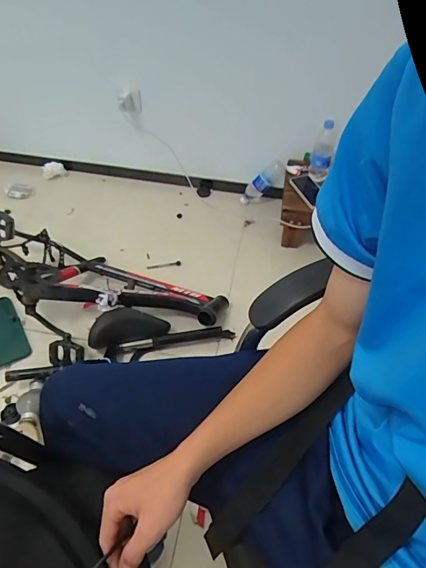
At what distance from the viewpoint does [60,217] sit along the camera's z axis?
150.3 centimetres

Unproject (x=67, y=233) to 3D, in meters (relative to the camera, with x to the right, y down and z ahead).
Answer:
(-0.543, -0.189, 1.513)

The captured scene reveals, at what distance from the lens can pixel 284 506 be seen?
1.446 ft

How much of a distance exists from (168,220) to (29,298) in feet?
2.078

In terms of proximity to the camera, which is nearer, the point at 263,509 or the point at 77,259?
the point at 263,509

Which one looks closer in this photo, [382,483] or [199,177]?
[382,483]

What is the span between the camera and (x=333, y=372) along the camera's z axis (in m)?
0.452

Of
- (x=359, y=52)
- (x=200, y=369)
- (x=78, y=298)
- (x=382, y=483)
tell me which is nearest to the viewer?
(x=382, y=483)

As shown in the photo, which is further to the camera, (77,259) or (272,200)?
(272,200)

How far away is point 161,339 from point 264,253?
529mm

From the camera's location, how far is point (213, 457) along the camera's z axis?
17.09 inches

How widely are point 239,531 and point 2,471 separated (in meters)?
0.268

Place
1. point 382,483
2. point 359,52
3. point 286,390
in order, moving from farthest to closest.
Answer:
point 359,52 > point 286,390 > point 382,483

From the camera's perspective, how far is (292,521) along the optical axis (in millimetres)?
433

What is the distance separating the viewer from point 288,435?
471 mm

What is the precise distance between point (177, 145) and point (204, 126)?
0.163m

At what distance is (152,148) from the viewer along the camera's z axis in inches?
61.59

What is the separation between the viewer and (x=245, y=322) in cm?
125.0

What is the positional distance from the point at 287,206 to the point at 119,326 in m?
0.663

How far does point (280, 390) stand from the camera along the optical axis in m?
0.447

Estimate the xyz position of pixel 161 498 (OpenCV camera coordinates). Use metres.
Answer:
(-0.051, 0.215, 0.406)

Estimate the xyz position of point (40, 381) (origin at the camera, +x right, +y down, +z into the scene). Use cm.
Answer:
(-44.4, 25.0, 103.8)

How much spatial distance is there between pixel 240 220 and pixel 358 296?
3.932ft
